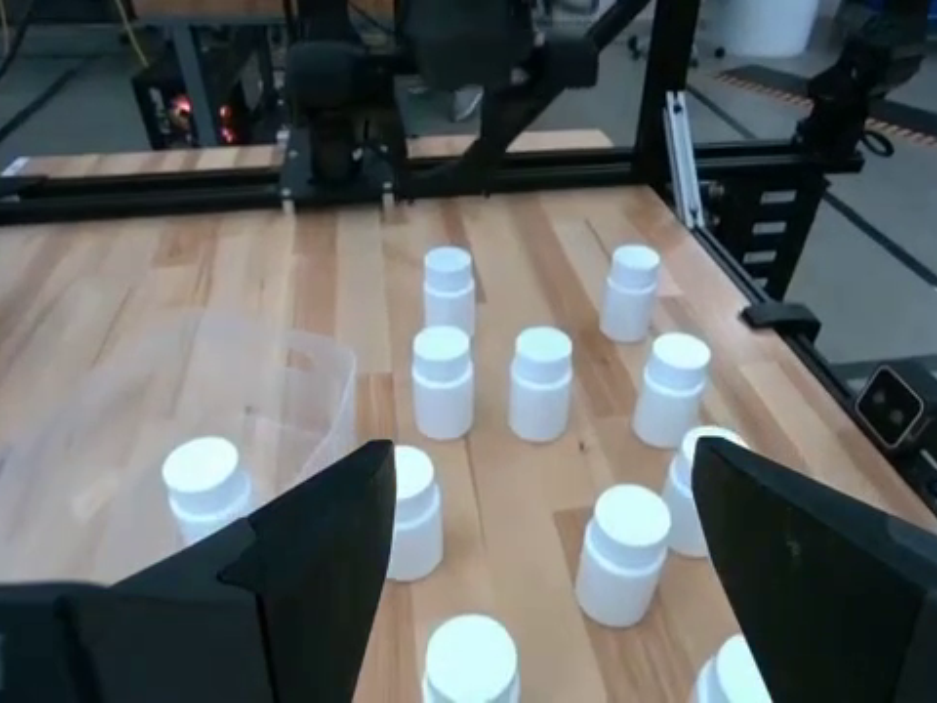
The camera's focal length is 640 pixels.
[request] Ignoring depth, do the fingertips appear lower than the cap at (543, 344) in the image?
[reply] Yes.
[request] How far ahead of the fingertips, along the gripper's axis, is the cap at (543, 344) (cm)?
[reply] 28.0 centimeters.
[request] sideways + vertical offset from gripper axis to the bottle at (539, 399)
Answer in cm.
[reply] Right by 1.8 centimeters; down by 10.8 centimeters.
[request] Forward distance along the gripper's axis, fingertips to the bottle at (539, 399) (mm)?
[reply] 275 millimeters.
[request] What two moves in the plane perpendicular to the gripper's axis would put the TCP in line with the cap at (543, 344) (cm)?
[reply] Right by 2.0 centimeters; down by 7.2 centimeters.
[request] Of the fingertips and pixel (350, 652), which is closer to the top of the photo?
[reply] The fingertips.
